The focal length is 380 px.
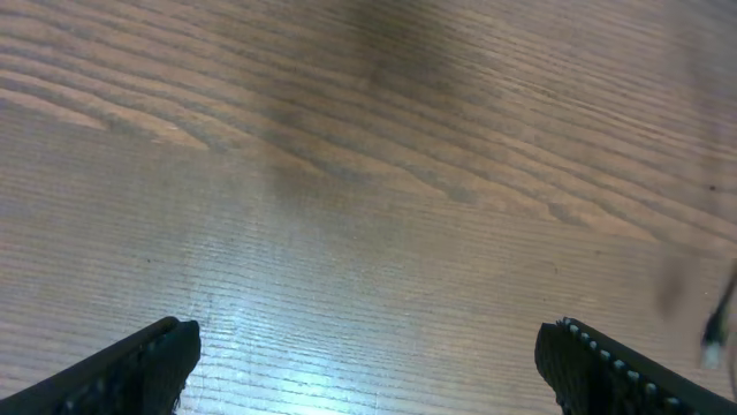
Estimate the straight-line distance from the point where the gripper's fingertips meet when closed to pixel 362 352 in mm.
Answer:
169

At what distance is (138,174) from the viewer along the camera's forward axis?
22.8cm

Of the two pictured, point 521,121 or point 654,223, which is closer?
point 521,121

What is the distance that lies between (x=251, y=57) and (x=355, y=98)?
0.071 metres

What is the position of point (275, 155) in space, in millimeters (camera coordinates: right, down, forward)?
(-62, -35, 242)

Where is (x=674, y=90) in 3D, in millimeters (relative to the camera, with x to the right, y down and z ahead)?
(243, -95, 297)

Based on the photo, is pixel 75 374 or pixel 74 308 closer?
pixel 75 374

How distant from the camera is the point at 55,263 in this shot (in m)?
0.220

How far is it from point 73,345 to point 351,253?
176 millimetres

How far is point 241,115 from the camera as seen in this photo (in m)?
0.238

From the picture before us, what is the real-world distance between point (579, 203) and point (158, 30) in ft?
1.028

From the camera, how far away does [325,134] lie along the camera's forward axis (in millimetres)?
248

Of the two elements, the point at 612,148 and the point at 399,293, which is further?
the point at 612,148

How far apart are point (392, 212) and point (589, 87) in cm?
18.2

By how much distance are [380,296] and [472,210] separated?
8.9 centimetres

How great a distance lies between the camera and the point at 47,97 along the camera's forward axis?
8.62 inches

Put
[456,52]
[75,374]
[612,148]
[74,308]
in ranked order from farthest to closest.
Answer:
[612,148] > [456,52] > [74,308] > [75,374]

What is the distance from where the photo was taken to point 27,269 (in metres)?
0.217

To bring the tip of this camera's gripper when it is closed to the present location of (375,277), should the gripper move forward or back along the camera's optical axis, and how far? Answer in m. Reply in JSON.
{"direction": "forward", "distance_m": 0.159}

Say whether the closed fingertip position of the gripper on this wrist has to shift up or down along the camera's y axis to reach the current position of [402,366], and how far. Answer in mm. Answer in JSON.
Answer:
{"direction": "down", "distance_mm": 75}

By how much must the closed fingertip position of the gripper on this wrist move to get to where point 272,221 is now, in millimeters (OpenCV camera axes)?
(-63, -25, 147)

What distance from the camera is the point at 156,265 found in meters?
0.229

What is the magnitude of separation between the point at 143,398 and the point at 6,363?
22.0cm

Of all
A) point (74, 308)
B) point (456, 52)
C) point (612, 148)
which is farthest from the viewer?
point (612, 148)

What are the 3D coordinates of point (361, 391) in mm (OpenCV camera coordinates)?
(-7, 123, 252)

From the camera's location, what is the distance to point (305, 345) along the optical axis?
0.805ft

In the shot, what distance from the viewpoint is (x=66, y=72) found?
221 mm
